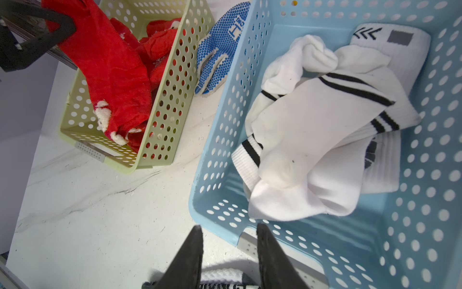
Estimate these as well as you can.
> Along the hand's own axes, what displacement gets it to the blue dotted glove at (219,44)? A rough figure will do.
Measured from the fingertips in the gripper's frame, the blue dotted glove at (219,44) lies 19 millimeters left, 102 millimeters up and 266 millimeters forward.
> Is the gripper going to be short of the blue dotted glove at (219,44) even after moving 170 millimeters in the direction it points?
yep
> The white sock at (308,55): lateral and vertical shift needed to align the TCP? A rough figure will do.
Move the gripper 98 millimeters right and 86 millimeters up.
